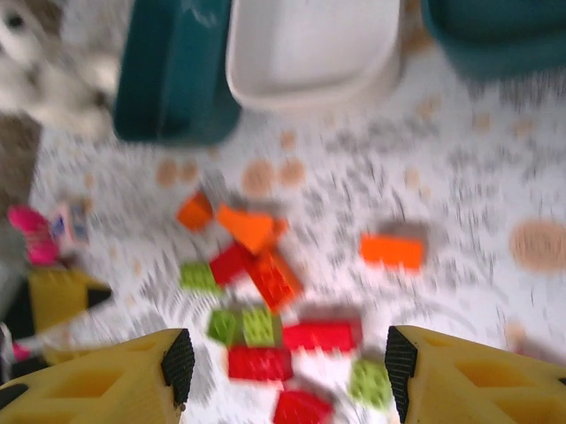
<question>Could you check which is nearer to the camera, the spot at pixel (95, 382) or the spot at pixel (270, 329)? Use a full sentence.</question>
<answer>For the spot at pixel (95, 382) versus the spot at pixel (270, 329), closer to the camera is the spot at pixel (95, 382).</answer>
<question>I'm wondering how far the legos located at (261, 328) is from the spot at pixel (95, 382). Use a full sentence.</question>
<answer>The estimated distance from the legos located at (261, 328) to the spot at pixel (95, 382) is 26.9 cm.</answer>
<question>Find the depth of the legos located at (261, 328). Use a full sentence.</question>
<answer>Relative to the camera, the legos located at (261, 328) sits at a depth of 32.8 cm.</answer>
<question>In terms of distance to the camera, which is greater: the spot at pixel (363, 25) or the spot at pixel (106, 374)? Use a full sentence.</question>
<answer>Ranking the spot at pixel (363, 25) and the spot at pixel (106, 374) by depth, the farther comes out as the spot at pixel (363, 25).</answer>
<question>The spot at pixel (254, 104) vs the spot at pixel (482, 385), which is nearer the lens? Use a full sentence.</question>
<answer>Between the spot at pixel (482, 385) and the spot at pixel (254, 104), the nearer to the camera turns out to be the spot at pixel (482, 385).</answer>
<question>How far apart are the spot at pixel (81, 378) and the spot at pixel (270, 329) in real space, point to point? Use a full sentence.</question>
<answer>The distance separating the spot at pixel (81, 378) and the spot at pixel (270, 329) is roughly 26.8 cm.</answer>
